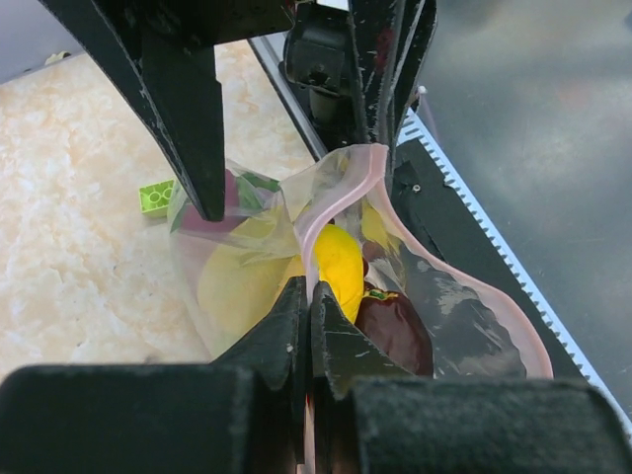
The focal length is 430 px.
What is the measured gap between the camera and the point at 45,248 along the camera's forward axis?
1.505 feet

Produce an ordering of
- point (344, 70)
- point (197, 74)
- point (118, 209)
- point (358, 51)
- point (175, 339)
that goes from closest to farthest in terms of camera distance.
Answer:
point (358, 51) < point (197, 74) < point (344, 70) < point (175, 339) < point (118, 209)

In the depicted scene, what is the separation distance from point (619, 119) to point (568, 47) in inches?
4.55

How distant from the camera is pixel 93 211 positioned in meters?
0.474

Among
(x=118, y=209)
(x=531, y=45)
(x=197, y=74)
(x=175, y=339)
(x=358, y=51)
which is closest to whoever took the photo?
(x=358, y=51)

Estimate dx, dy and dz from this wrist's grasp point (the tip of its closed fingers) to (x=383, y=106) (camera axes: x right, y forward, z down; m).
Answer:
(0.023, -0.019, -0.059)

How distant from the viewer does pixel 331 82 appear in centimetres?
38.4

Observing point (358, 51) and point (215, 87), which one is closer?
point (358, 51)

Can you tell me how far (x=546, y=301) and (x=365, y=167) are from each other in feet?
1.203

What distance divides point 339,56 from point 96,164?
31.5 centimetres

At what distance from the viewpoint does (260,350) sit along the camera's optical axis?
8.6cm

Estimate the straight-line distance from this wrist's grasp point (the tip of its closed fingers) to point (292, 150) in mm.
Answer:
368

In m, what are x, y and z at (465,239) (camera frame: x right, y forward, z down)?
(0.155, 0.444, 0.003)

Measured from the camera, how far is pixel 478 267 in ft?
1.422

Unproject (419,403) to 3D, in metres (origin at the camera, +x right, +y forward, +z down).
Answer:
(0.008, 0.032, 0.013)

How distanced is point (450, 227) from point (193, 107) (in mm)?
346

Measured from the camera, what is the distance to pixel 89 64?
1.816ft

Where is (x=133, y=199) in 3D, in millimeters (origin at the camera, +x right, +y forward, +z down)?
(-207, 478, -42)

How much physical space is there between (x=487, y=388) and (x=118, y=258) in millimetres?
477

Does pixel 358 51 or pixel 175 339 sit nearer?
pixel 358 51

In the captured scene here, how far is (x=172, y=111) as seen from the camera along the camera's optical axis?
151mm

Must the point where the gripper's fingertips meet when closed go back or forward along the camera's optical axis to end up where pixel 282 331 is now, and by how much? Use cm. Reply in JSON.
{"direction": "back", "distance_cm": 5.3}

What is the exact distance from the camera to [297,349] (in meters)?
0.090

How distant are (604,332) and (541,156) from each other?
19.6 cm

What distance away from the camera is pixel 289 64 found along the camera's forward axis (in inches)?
15.07

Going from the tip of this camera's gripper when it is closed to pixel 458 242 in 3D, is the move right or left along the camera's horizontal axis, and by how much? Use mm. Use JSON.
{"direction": "right", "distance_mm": 150}

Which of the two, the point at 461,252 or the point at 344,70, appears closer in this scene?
the point at 344,70
